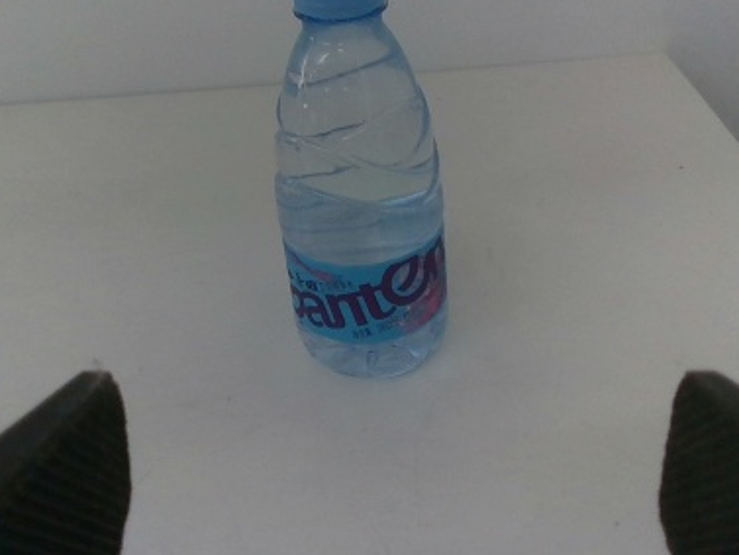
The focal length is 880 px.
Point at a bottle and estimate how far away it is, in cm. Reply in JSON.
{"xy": [359, 202], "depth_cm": 32.1}
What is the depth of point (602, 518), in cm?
29.8
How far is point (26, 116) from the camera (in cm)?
62.1
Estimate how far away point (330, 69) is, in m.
0.307
